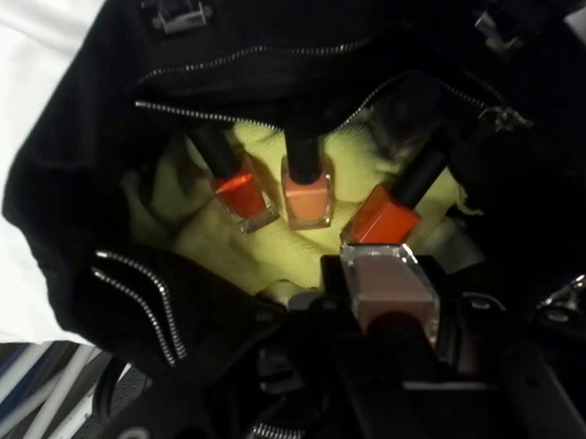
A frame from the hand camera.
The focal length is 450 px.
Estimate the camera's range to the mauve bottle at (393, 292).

0.140 m

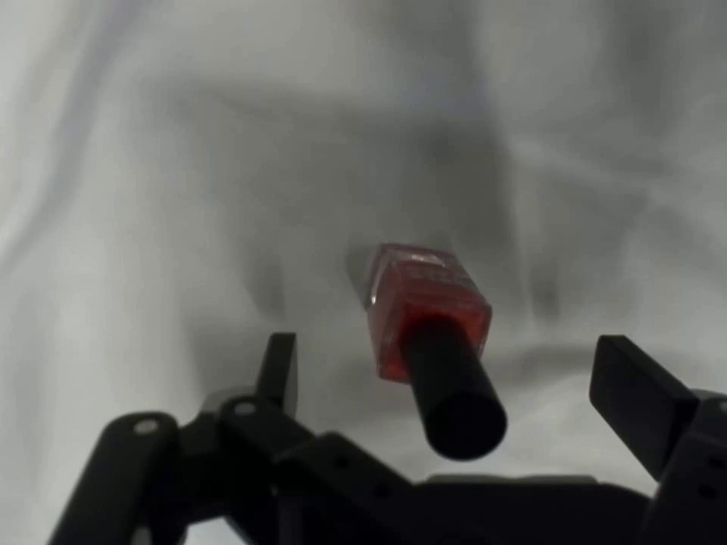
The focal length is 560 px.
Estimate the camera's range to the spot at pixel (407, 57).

0.163 m

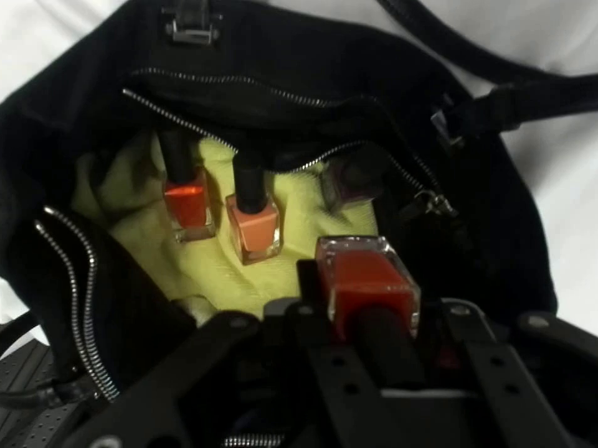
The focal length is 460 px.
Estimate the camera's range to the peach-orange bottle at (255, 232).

0.269 m

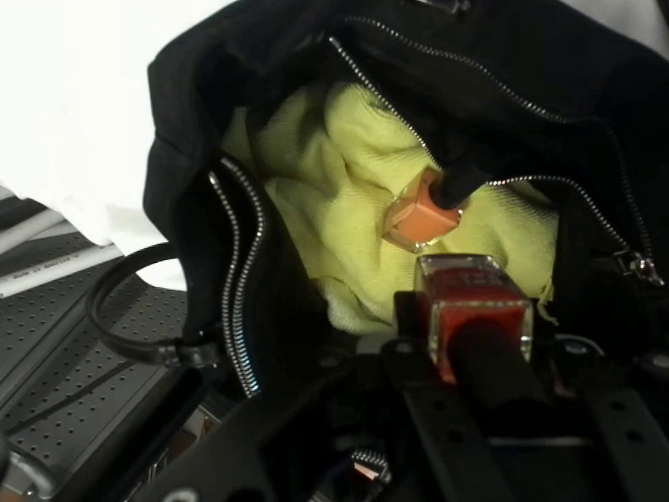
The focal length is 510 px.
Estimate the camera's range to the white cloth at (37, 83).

0.398 m

